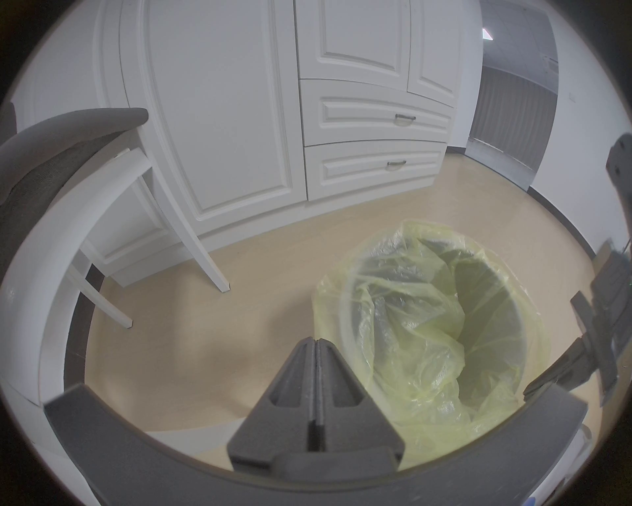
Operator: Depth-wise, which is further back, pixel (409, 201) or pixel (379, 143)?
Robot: pixel (409, 201)
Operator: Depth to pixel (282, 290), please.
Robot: 0.437 meters
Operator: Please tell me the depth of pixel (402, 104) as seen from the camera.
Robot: 0.439 meters
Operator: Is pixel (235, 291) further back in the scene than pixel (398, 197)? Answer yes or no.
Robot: no
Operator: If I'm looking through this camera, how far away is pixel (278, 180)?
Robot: 0.482 meters
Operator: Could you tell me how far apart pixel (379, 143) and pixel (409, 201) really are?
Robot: 0.329 meters
